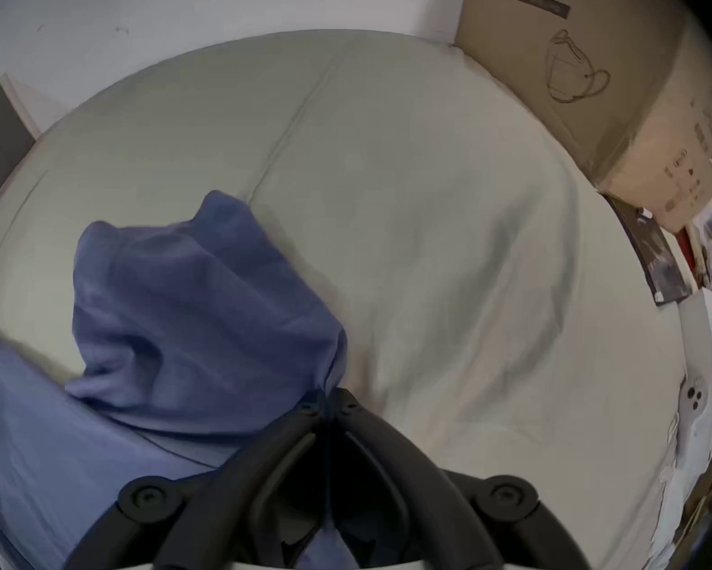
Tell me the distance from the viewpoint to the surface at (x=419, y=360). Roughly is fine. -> 5 inches
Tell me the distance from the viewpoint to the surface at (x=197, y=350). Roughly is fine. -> 4 inches
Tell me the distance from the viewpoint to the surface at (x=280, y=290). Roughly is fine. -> 5 inches
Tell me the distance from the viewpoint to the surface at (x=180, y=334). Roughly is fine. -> 4 inches
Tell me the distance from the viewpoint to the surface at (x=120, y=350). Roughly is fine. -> 4 inches
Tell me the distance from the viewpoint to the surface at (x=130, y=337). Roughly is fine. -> 4 inches
